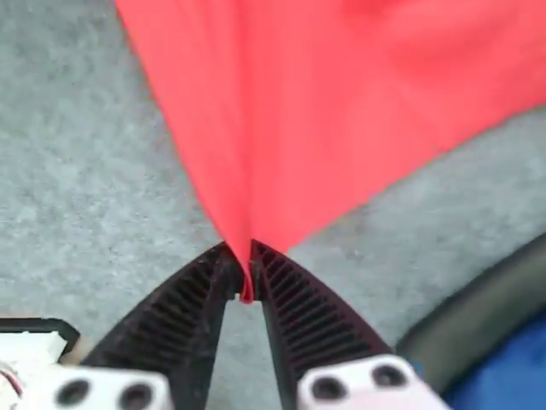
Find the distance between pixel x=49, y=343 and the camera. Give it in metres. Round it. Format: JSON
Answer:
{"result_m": 0.21}
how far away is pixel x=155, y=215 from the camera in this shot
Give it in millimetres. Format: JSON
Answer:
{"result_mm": 189}
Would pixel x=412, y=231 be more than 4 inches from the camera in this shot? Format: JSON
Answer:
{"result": true}
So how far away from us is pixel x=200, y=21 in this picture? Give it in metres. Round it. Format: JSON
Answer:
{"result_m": 0.15}
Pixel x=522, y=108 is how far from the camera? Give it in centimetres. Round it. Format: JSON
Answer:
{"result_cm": 17}
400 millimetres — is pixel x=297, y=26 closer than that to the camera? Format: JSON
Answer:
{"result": true}
